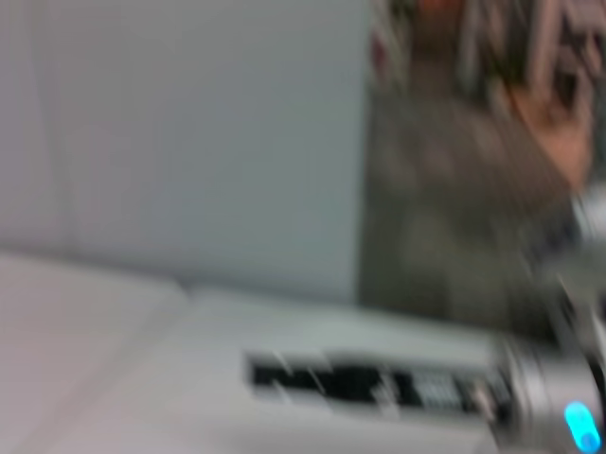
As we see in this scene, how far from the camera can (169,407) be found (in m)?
0.534

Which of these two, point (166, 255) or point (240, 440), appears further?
point (166, 255)

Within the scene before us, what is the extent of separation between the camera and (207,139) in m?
0.699

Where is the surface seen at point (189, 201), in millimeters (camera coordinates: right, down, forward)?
(-135, -36, 731)

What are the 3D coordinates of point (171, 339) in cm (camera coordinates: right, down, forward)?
(-14.1, 12.3, 65.3)

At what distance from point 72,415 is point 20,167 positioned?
0.399 m

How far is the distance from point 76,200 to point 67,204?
1.5 cm

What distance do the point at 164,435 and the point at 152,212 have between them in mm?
329

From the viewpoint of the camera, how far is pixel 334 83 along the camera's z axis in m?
0.641

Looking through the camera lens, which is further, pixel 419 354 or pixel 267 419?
pixel 419 354

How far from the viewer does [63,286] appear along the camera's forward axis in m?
0.768

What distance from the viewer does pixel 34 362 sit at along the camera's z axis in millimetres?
592

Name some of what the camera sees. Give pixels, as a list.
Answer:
- blue light [579, 426]

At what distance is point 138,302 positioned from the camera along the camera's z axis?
0.738 metres

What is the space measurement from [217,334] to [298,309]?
11.8 cm

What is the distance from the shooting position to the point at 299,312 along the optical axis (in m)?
0.734

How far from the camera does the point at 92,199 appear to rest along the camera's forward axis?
2.508ft

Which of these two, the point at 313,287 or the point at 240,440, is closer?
the point at 240,440
